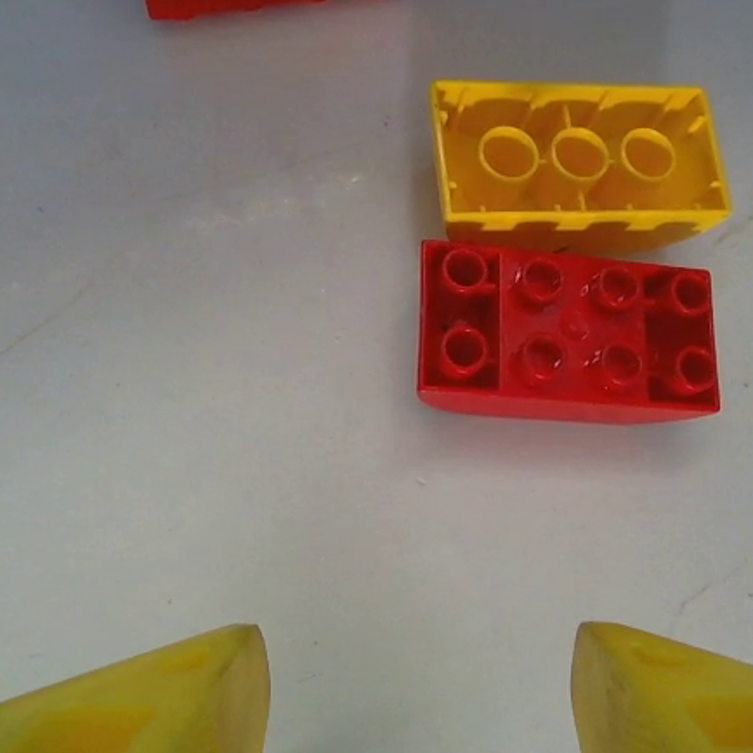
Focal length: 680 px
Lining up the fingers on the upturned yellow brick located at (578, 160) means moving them 0.03 m right and 0.06 m up.
